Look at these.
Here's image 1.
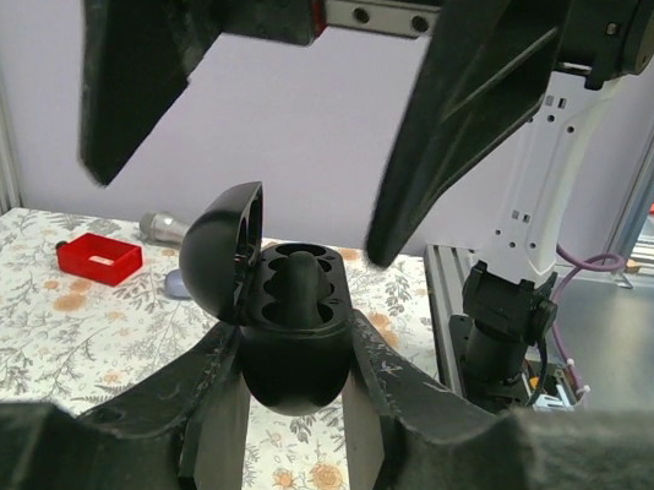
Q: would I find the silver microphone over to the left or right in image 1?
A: left
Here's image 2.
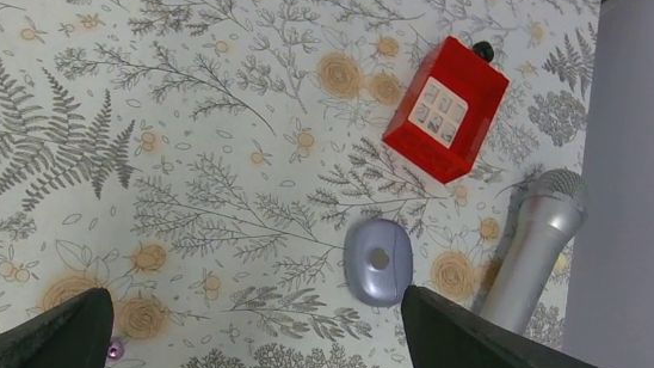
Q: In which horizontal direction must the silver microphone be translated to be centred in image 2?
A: left
